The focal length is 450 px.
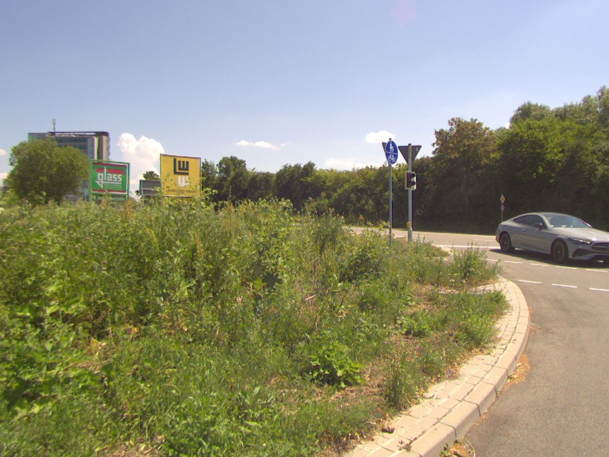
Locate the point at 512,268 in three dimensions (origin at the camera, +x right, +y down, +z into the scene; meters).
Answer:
(5.38, 1.00, 11.74)

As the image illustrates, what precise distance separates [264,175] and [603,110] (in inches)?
1703

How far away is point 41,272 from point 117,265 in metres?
0.78

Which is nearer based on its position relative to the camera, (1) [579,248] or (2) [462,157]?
(1) [579,248]

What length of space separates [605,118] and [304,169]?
3520cm

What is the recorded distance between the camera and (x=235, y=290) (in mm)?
6864

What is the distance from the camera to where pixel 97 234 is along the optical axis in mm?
4860

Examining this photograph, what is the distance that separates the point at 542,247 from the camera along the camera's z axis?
47.5 ft

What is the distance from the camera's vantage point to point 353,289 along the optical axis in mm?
6718

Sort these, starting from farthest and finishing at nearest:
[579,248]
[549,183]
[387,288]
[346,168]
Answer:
[346,168]
[549,183]
[579,248]
[387,288]

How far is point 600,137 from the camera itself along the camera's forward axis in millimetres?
40745

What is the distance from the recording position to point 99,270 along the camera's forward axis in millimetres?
5125

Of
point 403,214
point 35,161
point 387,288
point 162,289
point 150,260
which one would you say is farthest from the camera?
point 403,214

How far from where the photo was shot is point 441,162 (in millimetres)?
42098

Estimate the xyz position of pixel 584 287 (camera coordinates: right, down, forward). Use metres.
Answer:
(5.81, 1.17, 9.46)

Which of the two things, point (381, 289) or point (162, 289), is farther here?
point (381, 289)

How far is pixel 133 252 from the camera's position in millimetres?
6021

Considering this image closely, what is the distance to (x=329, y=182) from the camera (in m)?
58.2

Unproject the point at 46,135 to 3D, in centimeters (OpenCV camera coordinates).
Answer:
(-2356, -819, 4148)

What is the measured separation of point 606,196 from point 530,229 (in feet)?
87.8

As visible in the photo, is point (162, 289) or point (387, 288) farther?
point (387, 288)

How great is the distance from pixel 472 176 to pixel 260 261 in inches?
1493

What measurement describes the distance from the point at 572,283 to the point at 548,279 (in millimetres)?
523
